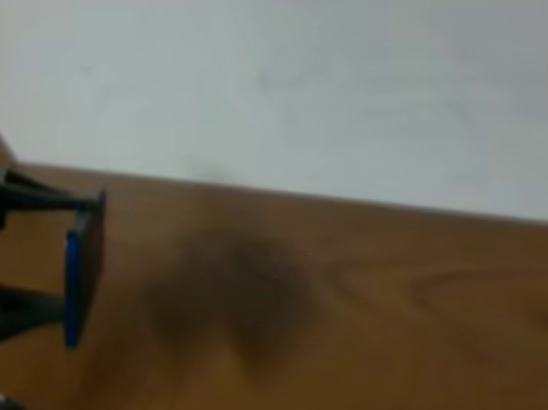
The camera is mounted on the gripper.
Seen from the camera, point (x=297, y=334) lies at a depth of 19.8 inches.
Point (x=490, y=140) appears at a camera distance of 19.1 inches.
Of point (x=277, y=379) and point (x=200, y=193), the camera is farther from point (x=200, y=193).
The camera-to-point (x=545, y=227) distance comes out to 19.7 inches.
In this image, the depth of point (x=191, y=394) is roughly 19.2 inches.
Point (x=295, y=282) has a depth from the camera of 21.8 inches.
